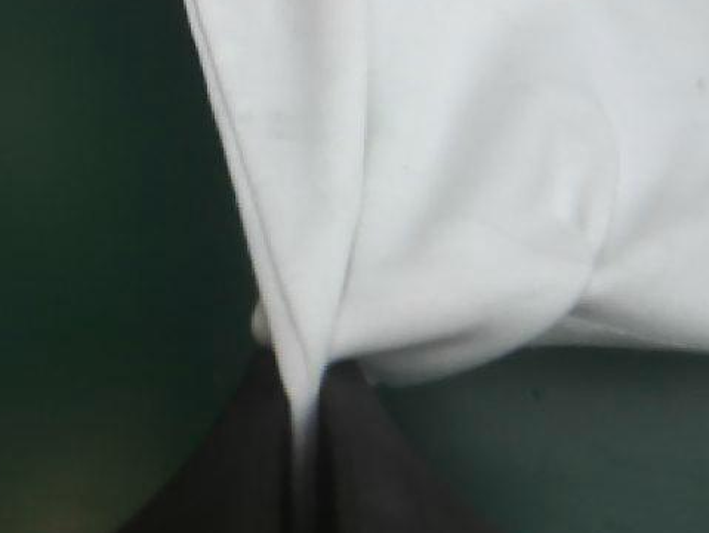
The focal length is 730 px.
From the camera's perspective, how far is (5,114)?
0.253 meters

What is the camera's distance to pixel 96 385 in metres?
0.231

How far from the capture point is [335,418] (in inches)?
3.72

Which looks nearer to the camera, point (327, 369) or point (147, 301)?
point (327, 369)

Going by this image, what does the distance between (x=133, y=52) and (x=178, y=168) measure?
0.163ft

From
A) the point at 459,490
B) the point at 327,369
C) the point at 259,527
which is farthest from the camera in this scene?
the point at 459,490

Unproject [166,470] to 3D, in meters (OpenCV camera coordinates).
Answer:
(-0.057, 0.062, 0.225)

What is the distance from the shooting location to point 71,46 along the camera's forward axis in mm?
258

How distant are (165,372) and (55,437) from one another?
0.128 ft

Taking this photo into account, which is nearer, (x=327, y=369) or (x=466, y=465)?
(x=327, y=369)

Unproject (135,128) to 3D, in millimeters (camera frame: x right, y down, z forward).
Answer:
(-77, -48, 249)

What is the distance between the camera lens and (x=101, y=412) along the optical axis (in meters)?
0.229

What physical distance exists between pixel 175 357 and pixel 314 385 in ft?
0.451

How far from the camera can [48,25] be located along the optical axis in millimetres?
261

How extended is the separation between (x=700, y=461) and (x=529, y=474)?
0.047 m

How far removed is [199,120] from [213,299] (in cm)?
6.3

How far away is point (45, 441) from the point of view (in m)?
0.229

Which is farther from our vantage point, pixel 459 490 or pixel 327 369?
pixel 459 490

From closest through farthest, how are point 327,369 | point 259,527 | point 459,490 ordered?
1. point 259,527
2. point 327,369
3. point 459,490

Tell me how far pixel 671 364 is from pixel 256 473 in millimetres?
173

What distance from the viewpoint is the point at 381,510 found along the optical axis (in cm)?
7.6

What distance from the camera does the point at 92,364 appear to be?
0.232m

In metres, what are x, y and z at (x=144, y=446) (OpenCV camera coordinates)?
(-0.065, 0.055, 0.227)
